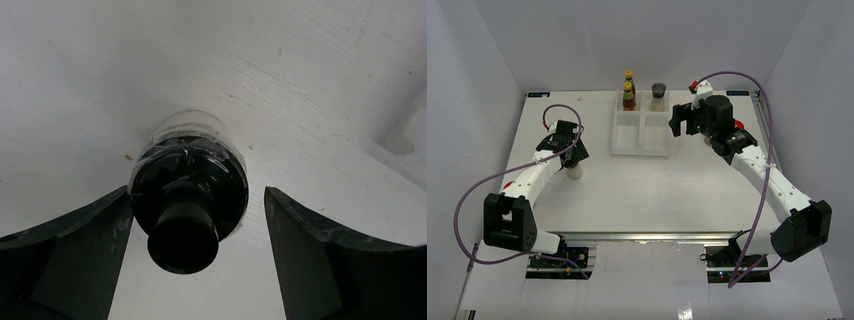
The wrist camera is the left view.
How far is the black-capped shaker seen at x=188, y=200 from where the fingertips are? approximately 42 millimeters
